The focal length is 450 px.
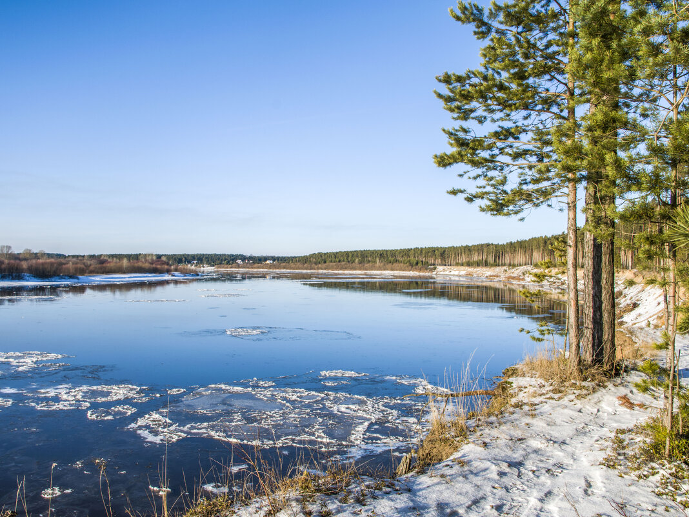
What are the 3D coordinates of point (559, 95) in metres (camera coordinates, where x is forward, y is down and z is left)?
(8.85, -3.20, -4.22)

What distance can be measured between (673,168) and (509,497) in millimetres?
3681

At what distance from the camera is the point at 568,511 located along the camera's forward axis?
397cm

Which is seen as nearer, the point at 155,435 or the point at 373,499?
the point at 373,499

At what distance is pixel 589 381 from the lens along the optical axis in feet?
26.1

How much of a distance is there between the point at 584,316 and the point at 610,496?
16.4ft

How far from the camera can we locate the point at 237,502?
4670mm

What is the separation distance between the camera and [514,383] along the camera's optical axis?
911 centimetres

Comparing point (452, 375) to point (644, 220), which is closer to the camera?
point (644, 220)

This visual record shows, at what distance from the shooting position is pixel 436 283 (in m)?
58.5

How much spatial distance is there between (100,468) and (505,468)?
5011 mm

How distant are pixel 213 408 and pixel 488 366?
707 centimetres

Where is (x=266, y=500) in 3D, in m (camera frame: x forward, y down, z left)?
(4.49, 2.42, 0.78)

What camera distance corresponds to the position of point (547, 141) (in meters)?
8.98

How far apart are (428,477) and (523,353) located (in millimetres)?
9403

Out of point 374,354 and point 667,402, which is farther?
point 374,354

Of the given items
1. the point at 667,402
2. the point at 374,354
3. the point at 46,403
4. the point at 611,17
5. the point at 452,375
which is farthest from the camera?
the point at 374,354

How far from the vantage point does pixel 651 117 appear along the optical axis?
5.12 metres

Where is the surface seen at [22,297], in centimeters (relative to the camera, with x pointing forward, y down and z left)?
(3265, 282, 2334)

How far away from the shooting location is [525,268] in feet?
244

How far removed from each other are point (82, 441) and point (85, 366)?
5.53 meters

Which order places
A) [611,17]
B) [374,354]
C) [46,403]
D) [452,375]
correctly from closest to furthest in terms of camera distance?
[611,17]
[46,403]
[452,375]
[374,354]

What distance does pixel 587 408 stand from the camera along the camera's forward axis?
22.5ft
